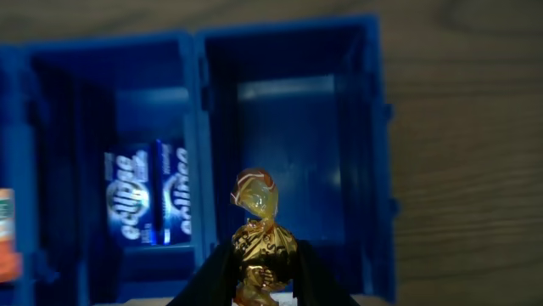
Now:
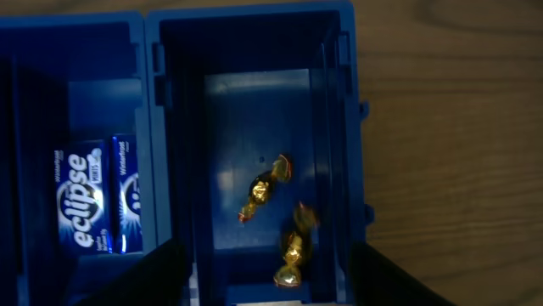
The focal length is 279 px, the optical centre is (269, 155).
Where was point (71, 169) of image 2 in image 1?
[119, 169]
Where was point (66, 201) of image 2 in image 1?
[115, 198]
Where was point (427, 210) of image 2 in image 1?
[449, 209]
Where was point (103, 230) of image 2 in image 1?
[147, 224]
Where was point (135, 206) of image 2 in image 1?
[176, 202]
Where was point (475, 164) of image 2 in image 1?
[498, 164]
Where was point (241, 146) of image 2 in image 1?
[270, 148]
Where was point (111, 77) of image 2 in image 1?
[153, 86]
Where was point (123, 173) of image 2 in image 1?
[167, 173]
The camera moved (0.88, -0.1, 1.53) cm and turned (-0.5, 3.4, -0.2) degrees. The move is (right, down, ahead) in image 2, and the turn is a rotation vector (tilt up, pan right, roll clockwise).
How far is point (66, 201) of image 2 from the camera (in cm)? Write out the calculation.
Same point in image 1: (115, 198)
Lens distortion: small
With the camera's turn undone = (115, 198) rotated by (0.5, -3.4, 0.2) degrees = (93, 196)
Shift in x = 93 - 66 = 27 px
Pixels from centre = 93 - 269 = -176 px
Depth = (focal length * move right - pixels from centre * move ahead) / shift = (279 * 0.88 - (-176) * 1.53) / 27 = (245.52 - (-269.28)) / 27 = 514.8 / 27 = 19.1 cm
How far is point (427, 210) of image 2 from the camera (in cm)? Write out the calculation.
Same point in image 1: (449, 209)
Lens distortion: small
With the camera's turn undone = (449, 209) rotated by (0.5, -3.4, 0.2) degrees = (426, 205)
Shift in y = 205 - 210 = -5 px, too small to triangulate
Depth ≈ 21.9 cm
